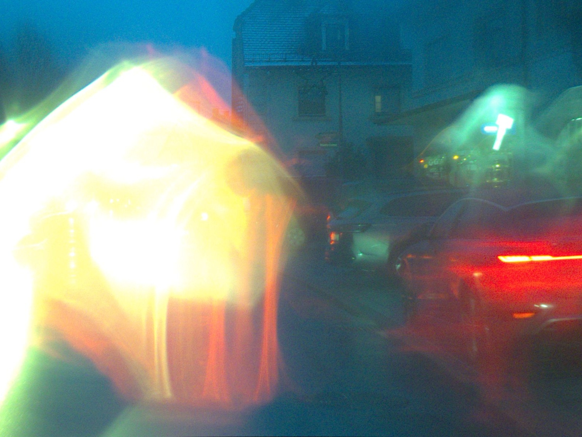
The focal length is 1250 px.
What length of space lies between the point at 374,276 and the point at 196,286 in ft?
44.1

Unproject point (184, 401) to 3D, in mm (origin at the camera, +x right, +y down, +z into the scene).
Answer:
(-762, 1305, 8943)

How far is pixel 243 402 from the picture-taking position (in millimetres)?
8970

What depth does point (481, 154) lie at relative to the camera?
114 ft

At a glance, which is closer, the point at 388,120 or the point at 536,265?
the point at 536,265

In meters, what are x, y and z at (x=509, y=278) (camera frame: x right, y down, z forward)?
(1.73, 0.47, 9.89)

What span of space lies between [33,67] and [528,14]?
2117 centimetres

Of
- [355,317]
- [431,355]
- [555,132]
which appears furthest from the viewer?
[555,132]

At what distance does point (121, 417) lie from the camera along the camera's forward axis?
8360 mm

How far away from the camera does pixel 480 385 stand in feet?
31.9

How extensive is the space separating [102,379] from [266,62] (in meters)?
40.7

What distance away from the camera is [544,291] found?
970cm

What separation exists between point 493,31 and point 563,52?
5.48 m

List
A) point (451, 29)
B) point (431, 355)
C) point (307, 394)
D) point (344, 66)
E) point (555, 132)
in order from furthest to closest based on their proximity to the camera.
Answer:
1. point (344, 66)
2. point (451, 29)
3. point (555, 132)
4. point (431, 355)
5. point (307, 394)

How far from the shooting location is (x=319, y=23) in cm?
5239

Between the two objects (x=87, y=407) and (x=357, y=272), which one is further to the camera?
(x=357, y=272)

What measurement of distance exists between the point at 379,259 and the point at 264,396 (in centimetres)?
1001

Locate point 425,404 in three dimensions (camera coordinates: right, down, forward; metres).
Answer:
(0.97, 1.33, 8.98)

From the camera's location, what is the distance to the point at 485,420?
825cm

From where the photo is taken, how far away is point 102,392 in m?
9.26

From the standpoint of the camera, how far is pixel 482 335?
10085 millimetres

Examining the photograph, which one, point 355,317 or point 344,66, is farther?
point 344,66

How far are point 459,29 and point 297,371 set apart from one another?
26.8 metres
